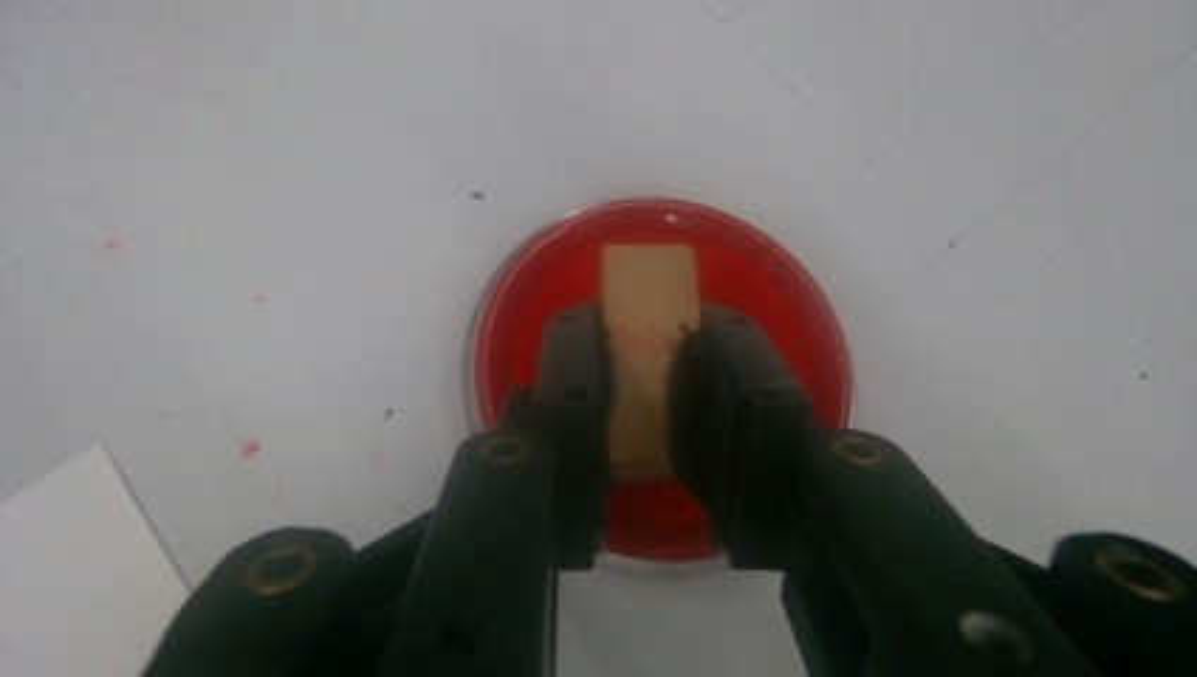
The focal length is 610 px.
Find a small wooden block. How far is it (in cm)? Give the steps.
Location: (650, 272)
Edges: (650, 246), (650, 478)
Size in pixels = 478 - 246 = 232 px
Physical size: about 3.7 cm
Depth = focal length * physical size / size in pixels = 610 * 3.7 / 232 = 9.7 cm
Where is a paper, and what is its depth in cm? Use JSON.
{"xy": [94, 590], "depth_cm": 11.4}
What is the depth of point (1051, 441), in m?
0.138
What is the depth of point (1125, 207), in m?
0.164
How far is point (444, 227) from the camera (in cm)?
14.6
